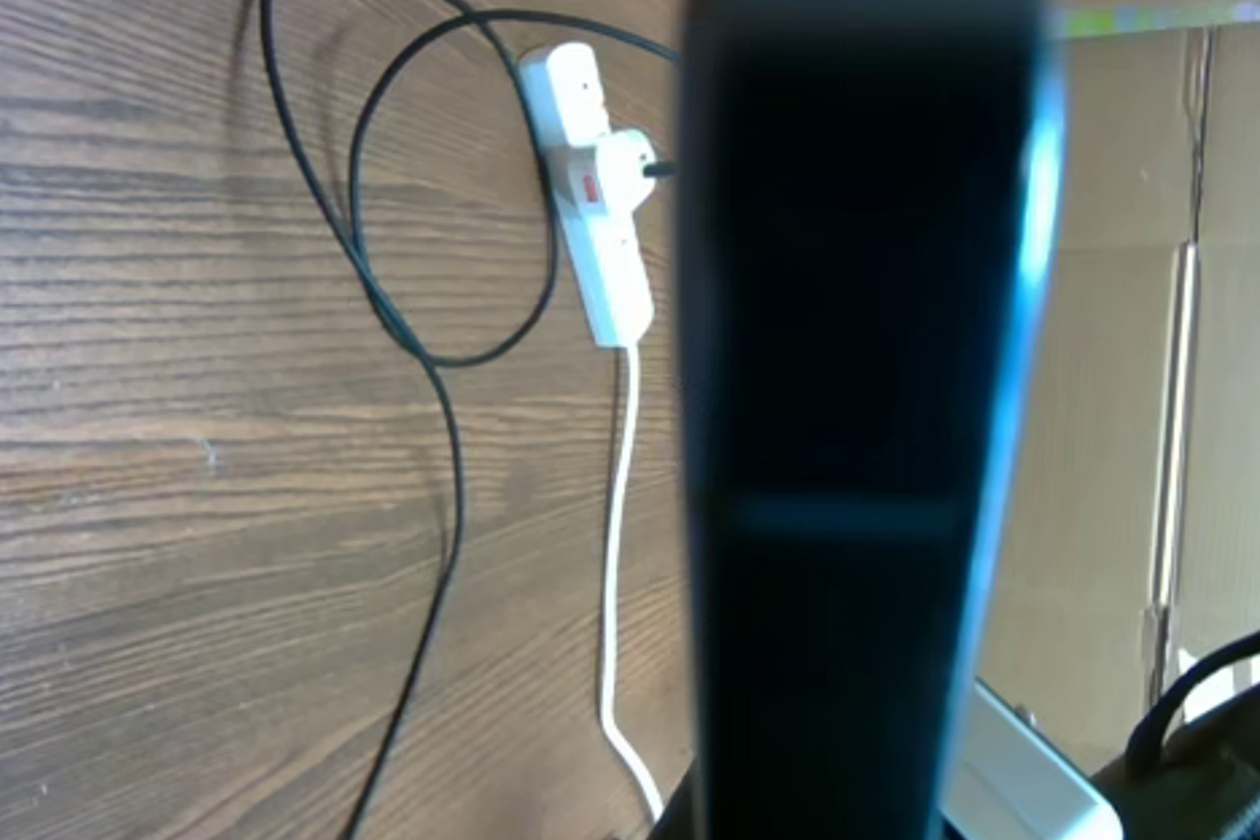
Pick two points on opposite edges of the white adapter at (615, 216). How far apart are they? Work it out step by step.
True span ≈ 20.1 cm
Edge pixels: (567, 44), (646, 327)
Apparent span = √((646 − 567)² + (327 − 44)²) = 294 px
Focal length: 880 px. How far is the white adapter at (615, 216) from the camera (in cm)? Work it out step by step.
Distance = focal length × true span / apparent span = 880 × 20.1 / 294 = 60.2 cm
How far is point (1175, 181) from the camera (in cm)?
89.4
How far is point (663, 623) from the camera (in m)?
0.788
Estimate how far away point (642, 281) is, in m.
0.665
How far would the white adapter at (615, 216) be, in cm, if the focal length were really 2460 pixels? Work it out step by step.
Distance = focal length × true span / apparent span = 2460 × 20.1 / 294 = 168.2 cm
